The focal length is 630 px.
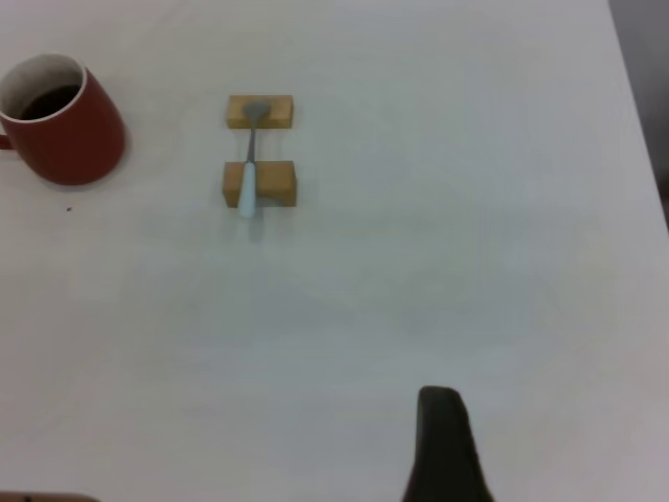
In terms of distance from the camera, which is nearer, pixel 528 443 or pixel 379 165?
pixel 528 443

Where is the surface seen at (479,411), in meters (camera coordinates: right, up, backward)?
(0.112, -0.116, -0.475)

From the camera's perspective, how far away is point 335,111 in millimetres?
621

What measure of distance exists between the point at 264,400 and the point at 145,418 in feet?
0.296

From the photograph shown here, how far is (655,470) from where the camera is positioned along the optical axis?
451 mm

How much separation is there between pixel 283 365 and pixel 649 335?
11.25 inches

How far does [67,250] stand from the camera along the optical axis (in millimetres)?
555

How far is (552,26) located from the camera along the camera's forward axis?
665mm

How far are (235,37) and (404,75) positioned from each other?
183mm

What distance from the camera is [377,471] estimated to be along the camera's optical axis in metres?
0.458

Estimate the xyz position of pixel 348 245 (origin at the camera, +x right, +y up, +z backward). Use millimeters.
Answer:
(17, 10, -548)

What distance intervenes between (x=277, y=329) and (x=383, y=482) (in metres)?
0.142

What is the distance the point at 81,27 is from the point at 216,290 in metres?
0.358

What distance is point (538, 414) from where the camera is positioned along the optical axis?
0.473 m

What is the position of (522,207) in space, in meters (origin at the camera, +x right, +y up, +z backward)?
(0.170, 0.043, -0.560)

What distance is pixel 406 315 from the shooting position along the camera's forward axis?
20.26 inches

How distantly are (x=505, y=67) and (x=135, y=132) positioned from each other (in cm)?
37.0

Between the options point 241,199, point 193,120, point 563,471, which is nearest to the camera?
point 563,471

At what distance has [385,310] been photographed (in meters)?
0.518

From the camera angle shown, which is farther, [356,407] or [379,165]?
[379,165]

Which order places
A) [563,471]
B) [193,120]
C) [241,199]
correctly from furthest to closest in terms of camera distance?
[193,120] > [241,199] > [563,471]

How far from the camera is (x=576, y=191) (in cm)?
56.6

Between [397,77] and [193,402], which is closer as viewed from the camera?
[193,402]
